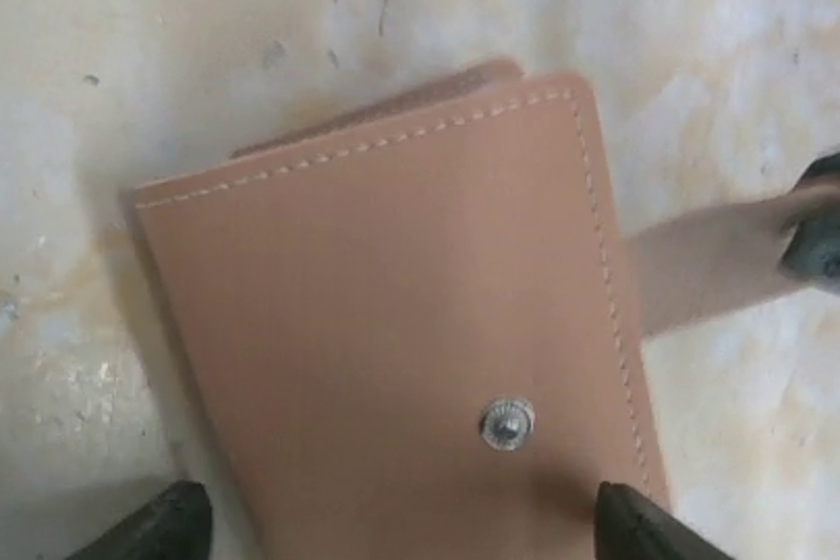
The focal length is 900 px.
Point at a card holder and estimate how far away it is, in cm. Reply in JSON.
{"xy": [393, 262], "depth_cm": 13.8}
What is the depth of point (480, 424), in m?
0.146
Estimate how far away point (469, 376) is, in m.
0.144
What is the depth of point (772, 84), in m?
0.265
